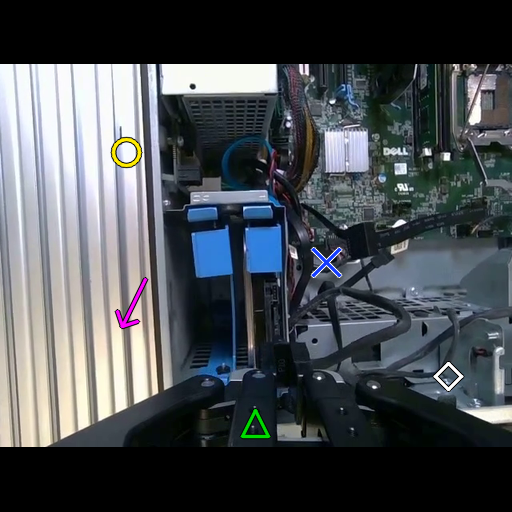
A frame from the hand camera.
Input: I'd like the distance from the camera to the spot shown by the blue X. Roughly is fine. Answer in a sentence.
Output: The camera is 32 cm from the spot shown by the blue X.
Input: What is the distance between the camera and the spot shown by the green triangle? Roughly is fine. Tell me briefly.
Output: 8 cm, roughly.
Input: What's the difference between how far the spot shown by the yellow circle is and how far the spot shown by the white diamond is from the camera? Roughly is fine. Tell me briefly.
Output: Just about 9 cm.
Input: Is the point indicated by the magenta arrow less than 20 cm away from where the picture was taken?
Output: Nope.
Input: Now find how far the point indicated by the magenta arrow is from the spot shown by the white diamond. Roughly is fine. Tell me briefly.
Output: Approximately 30 cm.
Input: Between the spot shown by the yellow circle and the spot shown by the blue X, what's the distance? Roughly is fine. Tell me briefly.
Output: Looks like 23 cm.
